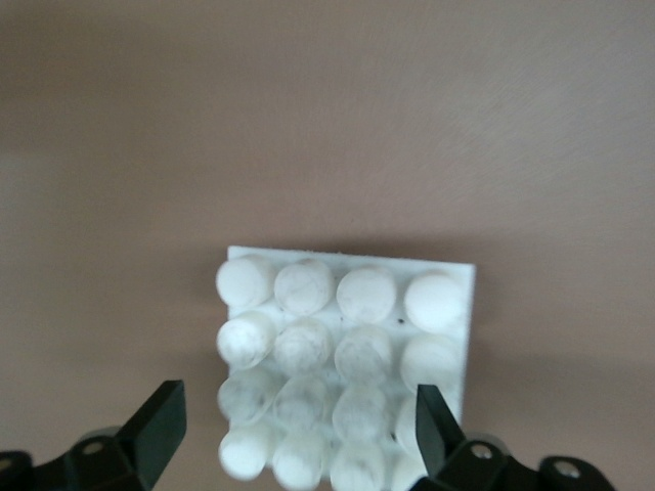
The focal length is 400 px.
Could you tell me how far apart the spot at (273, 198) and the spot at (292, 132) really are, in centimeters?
3.5 centimeters.
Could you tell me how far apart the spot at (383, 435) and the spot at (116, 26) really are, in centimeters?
25.2 centimeters.
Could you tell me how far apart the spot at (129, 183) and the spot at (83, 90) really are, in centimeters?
6.1 centimeters.
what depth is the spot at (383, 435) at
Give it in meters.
0.162 meters.
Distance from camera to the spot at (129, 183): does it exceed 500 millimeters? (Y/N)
N.
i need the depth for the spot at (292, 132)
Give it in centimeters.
19.8 centimeters.
